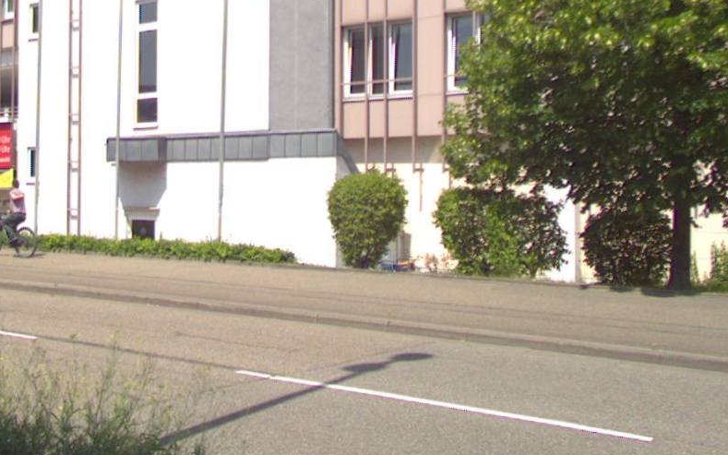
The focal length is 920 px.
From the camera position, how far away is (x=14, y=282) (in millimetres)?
15514

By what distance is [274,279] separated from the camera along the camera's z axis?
16469 mm

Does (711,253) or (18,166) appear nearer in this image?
(711,253)

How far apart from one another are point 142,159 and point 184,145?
1375 millimetres

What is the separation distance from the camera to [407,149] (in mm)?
27998

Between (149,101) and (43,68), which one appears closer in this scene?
(149,101)

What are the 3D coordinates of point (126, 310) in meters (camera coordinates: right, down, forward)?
(-3.38, 1.18, 12.92)

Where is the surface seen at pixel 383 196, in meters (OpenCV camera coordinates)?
(0.31, -0.58, 17.87)

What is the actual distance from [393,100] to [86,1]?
10842 millimetres

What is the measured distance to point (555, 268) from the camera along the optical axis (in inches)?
646

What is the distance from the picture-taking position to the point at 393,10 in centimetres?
2747

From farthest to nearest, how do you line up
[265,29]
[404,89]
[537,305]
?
[404,89]
[265,29]
[537,305]

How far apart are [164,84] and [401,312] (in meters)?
17.2

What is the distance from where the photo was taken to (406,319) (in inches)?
476

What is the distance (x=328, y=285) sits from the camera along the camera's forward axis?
51.3 ft

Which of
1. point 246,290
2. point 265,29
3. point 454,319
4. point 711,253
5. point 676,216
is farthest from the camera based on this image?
point 265,29

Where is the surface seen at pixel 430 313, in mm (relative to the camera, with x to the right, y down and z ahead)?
(801, 1074, 12477)

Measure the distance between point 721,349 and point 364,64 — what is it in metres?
18.7

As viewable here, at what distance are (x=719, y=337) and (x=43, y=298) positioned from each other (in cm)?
949

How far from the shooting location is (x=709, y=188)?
14.7 m

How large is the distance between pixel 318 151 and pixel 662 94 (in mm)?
11596

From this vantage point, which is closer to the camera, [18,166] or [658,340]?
[658,340]

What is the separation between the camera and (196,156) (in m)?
27.1
